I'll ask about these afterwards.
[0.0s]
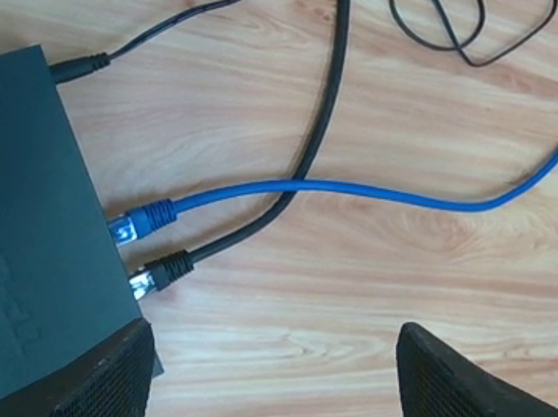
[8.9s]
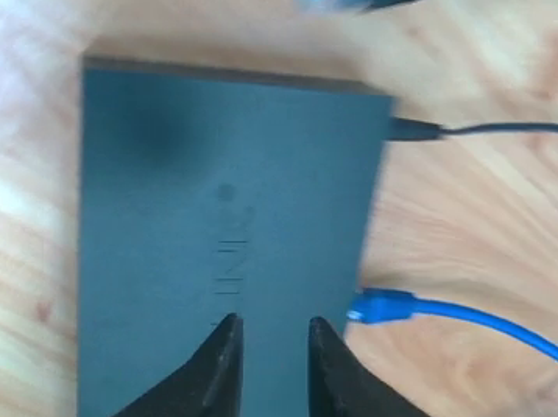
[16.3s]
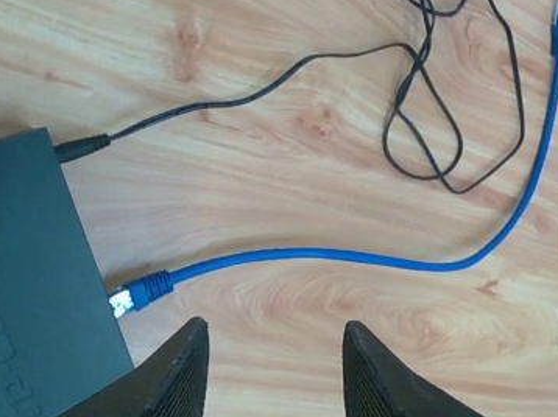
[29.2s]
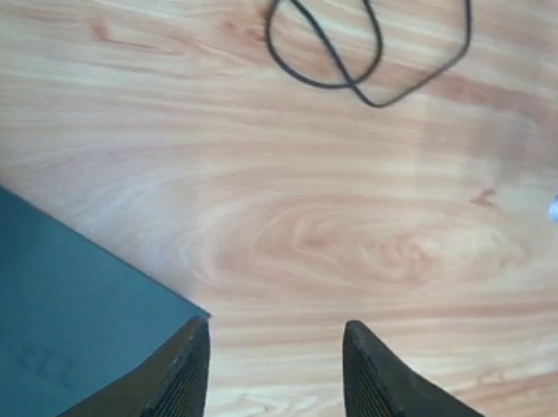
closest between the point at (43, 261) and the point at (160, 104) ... the point at (43, 261)
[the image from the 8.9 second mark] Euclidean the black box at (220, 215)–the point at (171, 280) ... 2.8cm
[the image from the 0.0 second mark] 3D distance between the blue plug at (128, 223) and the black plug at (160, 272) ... 2.9cm
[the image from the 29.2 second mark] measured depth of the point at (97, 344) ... 23.7cm
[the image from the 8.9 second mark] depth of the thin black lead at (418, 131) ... 21.9cm
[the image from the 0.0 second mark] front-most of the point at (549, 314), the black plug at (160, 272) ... the black plug at (160, 272)
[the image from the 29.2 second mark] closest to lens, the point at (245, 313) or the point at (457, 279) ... the point at (245, 313)
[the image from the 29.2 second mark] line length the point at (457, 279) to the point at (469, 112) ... 10.6cm
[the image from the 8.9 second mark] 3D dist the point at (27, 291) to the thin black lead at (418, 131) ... 15.1cm
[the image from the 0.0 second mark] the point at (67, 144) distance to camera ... 25.1cm
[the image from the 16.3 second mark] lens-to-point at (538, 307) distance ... 48.5cm
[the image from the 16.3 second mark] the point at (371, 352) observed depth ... 11.6cm
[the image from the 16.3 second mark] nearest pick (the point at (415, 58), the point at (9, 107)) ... the point at (9, 107)
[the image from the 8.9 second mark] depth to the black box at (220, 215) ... 19.8cm
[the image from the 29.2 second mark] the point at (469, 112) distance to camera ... 37.6cm
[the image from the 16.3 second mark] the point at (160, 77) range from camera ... 29.9cm
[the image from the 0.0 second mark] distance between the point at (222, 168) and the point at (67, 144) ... 8.5cm
